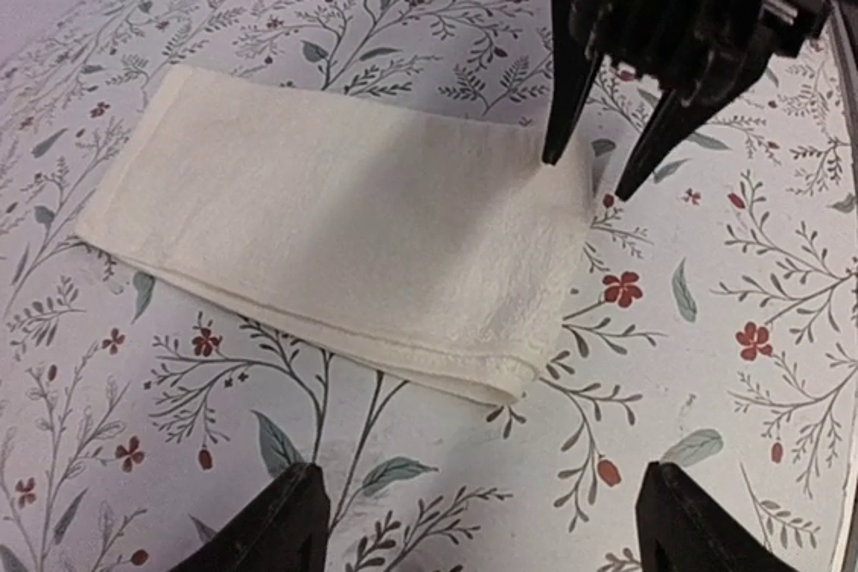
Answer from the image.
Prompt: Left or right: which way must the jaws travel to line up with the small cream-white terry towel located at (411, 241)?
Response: Left

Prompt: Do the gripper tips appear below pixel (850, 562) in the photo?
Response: No

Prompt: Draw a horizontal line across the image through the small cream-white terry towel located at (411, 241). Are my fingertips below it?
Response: Yes

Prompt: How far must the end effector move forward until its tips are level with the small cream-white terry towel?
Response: 5.5 inches

